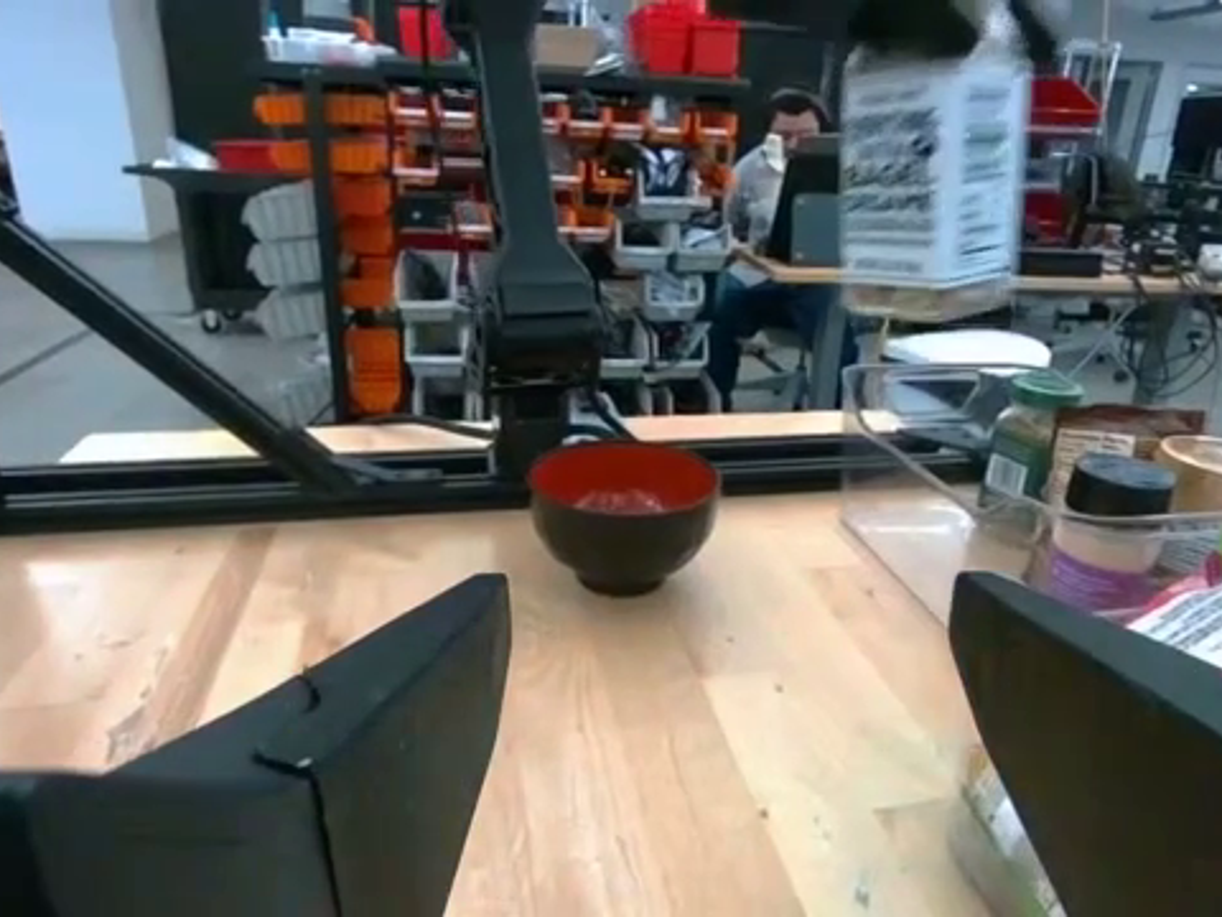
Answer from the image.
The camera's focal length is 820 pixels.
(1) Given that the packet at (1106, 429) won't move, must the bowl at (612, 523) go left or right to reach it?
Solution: right
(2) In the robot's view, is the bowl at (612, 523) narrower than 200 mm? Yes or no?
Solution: Yes
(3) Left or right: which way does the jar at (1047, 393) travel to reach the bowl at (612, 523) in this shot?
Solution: left
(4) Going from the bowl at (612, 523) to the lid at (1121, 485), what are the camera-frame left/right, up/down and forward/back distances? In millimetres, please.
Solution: 238 to the right; 22 up; 68 back
